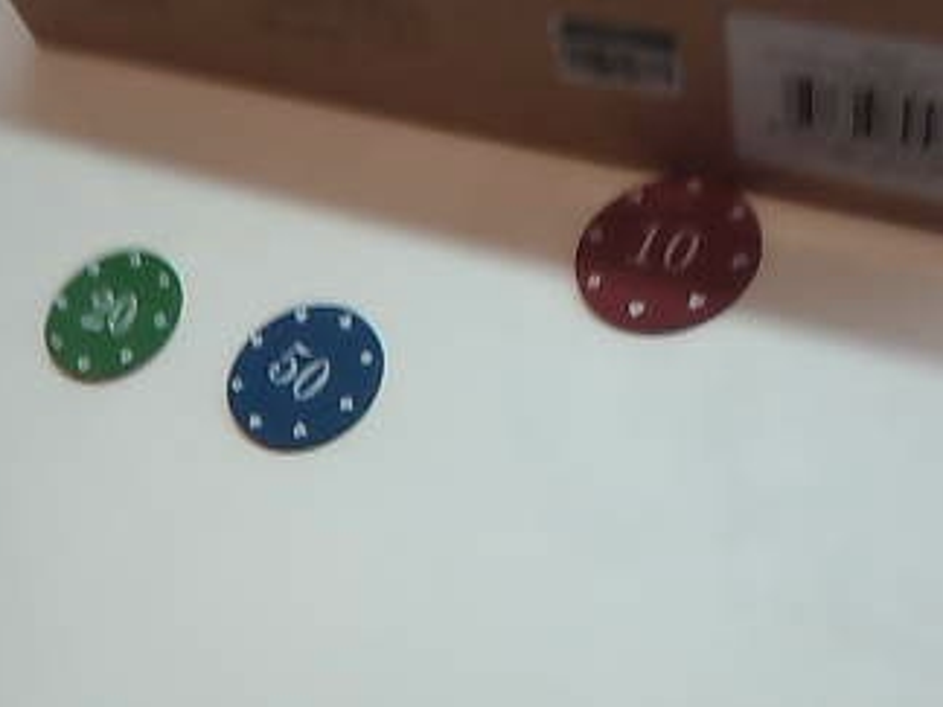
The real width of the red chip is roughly 3.8 centimetres.
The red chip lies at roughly 28.9 centimetres from the camera.
